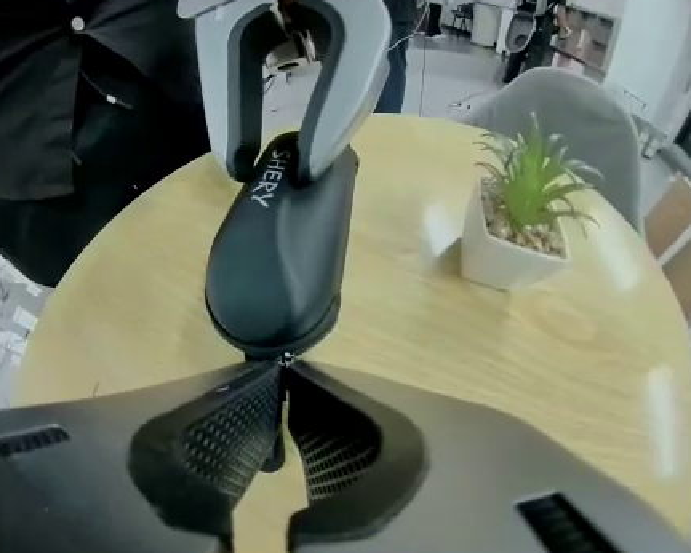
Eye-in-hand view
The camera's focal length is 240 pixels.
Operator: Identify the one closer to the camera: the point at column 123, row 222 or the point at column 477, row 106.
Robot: The point at column 123, row 222.
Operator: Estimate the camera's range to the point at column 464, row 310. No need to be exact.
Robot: 0.14 meters.
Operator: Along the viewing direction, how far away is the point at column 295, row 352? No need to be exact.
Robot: 0.10 meters.
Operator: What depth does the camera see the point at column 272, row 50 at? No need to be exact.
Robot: 0.10 meters.
